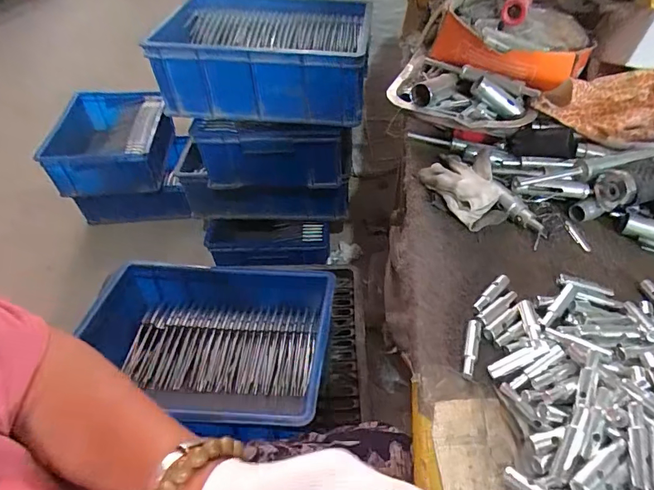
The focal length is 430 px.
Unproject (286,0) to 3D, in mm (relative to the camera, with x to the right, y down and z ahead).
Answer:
(-88, -539, 958)

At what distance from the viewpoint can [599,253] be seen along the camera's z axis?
43.3 centimetres

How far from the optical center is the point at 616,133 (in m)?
0.471

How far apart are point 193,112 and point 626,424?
84.5cm

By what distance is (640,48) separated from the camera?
0.464 meters

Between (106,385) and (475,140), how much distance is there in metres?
0.473

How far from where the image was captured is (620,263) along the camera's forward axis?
42.1 centimetres

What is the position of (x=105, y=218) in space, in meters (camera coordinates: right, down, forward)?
(-0.622, -0.075, 1.267)

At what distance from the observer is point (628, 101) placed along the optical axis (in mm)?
487

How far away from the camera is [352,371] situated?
693 millimetres

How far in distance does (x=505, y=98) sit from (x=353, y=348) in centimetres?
45.0

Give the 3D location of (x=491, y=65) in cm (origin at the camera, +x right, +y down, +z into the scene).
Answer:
(20.2, -22.1, 51.3)

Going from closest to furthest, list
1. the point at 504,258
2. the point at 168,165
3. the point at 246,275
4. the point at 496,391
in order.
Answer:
the point at 496,391
the point at 504,258
the point at 246,275
the point at 168,165

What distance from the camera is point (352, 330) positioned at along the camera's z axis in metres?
0.754

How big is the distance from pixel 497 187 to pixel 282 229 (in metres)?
0.780

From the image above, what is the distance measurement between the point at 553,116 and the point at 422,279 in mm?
280

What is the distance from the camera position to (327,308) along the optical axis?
640 millimetres

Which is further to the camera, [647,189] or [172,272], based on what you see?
[172,272]

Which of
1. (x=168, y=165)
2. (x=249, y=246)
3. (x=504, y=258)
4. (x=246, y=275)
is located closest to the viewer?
(x=504, y=258)

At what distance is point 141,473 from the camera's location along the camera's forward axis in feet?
0.945

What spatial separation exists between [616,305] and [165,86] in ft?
2.647

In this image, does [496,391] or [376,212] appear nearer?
[496,391]

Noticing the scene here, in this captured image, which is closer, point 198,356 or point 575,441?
point 575,441
